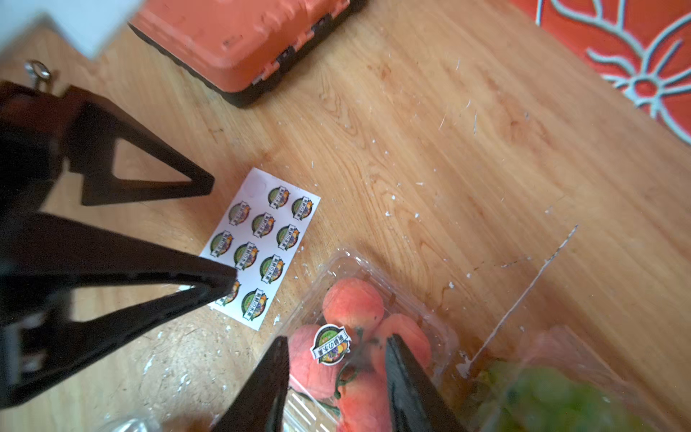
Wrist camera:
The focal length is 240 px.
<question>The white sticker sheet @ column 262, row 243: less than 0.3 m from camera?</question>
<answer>yes</answer>
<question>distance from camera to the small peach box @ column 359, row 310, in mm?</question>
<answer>Roughly 166 mm.</answer>
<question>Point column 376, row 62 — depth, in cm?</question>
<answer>I'd estimate 30.9 cm.</answer>
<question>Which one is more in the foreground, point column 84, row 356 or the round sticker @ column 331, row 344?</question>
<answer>Point column 84, row 356, by the look of it.</answer>
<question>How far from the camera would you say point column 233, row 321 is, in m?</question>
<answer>Somewhere near 0.196 m.</answer>
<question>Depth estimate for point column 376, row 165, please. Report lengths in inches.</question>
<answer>I'd estimate 10.0 in.</answer>
